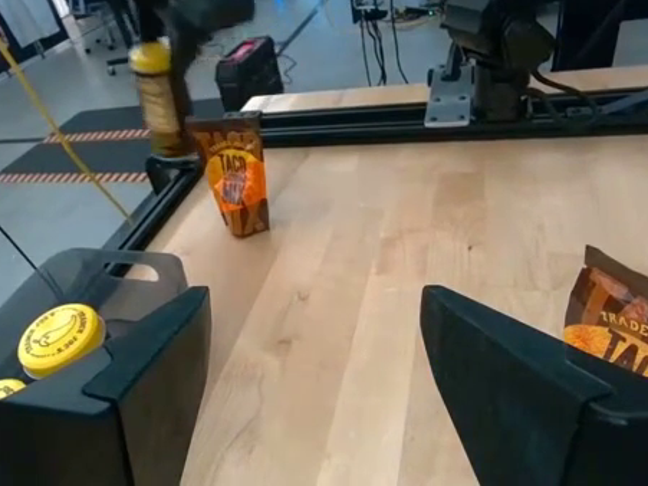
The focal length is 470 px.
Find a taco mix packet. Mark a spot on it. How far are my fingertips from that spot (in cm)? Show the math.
Where the fingertips would meet: at (312, 313), depth ≈ 11.0 cm
Taco mix packet: at (229, 141), depth ≈ 45.3 cm
Forward = object depth - fingertip depth = 45.3 - 11.0 = 34.3 cm
Right of the fingertips ≈ -4.9 cm
Down from the fingertips ≈ -10.7 cm
Straight-line distance = √(forward² + right² + down²) = √(34.3² + (-4.9)² + (-10.7)²) = 36.3 cm
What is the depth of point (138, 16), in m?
0.432
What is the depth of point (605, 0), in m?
0.674
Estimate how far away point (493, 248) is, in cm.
40.3
